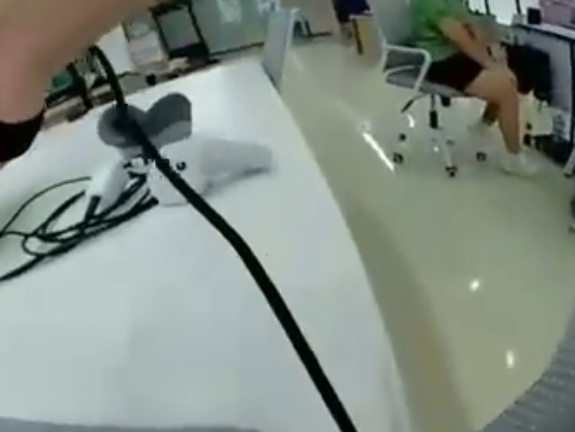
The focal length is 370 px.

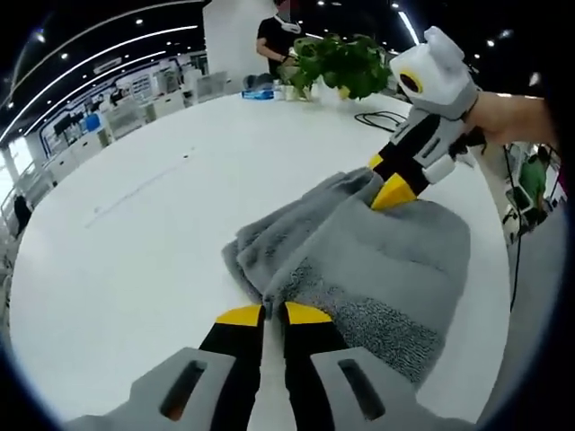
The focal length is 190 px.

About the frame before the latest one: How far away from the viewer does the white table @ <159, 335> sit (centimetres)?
21.6

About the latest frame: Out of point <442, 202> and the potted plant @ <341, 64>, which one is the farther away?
potted plant @ <341, 64>

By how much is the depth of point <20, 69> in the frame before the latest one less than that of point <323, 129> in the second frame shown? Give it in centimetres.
28.0

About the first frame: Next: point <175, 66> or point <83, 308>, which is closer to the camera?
point <83, 308>

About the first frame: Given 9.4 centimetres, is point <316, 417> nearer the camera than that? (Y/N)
N

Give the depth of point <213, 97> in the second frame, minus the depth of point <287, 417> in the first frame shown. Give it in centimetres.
199.7

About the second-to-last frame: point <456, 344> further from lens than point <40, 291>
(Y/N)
Y

